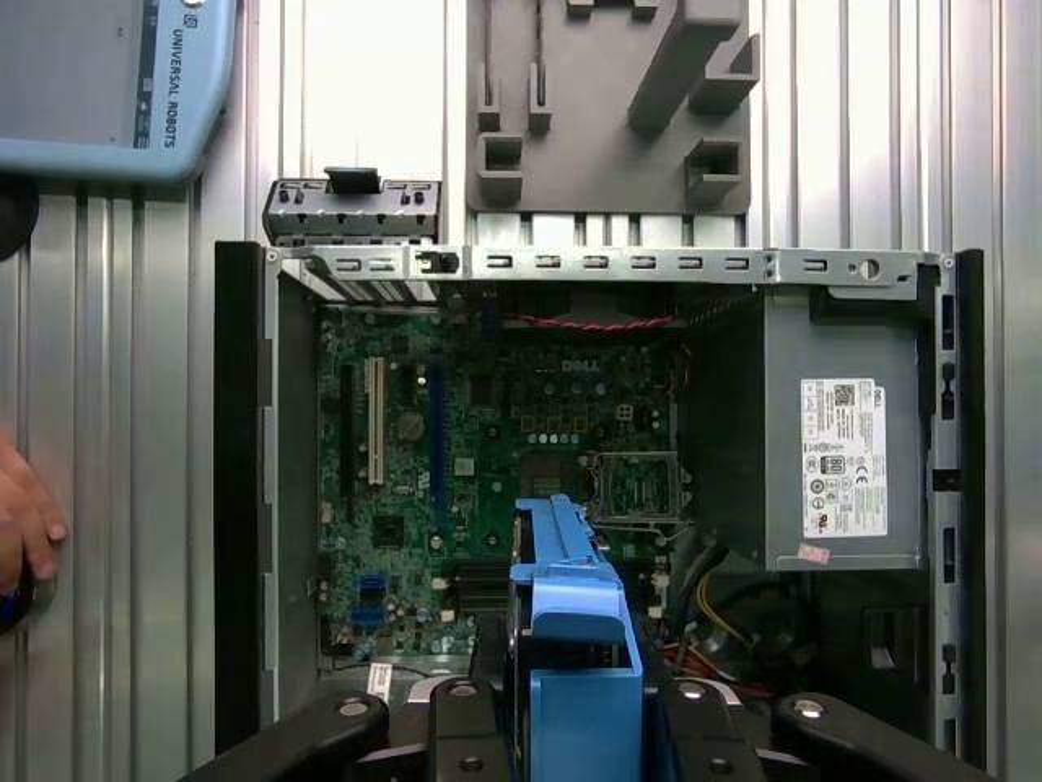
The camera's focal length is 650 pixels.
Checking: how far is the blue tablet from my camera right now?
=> Approximately 42.5 cm.
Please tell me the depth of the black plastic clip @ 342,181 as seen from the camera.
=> Maybe 32.9 cm.
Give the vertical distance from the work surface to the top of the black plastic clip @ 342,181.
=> Its top is 13.8 cm up.
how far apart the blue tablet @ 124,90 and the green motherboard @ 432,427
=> Roughly 30.4 cm in a straight line.
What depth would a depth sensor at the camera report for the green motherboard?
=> It's about 44.4 cm away.
